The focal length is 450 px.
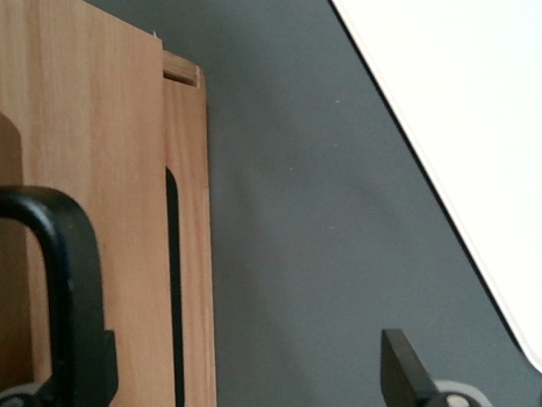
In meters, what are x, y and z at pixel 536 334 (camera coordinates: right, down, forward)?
(0.196, 0.096, 0.330)

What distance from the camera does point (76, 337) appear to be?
0.111m

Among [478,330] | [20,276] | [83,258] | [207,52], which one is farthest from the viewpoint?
[207,52]

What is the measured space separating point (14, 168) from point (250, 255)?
26.3 centimetres

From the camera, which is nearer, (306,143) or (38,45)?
(38,45)

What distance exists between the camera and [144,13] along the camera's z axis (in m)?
0.389

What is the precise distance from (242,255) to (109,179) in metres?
0.211

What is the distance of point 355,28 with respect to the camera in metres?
0.339

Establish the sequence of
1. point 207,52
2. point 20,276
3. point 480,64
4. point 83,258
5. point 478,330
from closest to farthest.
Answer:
point 83,258 < point 20,276 < point 480,64 < point 478,330 < point 207,52

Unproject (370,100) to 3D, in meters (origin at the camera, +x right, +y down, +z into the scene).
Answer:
(0.077, -0.080, 0.345)

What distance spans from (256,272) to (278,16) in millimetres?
215

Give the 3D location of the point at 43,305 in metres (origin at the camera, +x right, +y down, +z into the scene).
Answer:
(-0.076, 0.034, 0.151)

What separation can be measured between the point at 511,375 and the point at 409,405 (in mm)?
288

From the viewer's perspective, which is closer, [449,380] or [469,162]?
[469,162]

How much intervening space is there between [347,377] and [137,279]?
0.233 metres

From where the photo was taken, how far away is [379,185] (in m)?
0.351

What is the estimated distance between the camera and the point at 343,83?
0.349 meters

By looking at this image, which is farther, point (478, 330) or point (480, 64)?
point (478, 330)

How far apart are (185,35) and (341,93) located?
0.477 feet

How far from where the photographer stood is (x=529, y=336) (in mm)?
332

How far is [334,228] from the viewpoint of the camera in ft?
1.201

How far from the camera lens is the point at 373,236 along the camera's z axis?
1.173ft

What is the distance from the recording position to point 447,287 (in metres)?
0.346
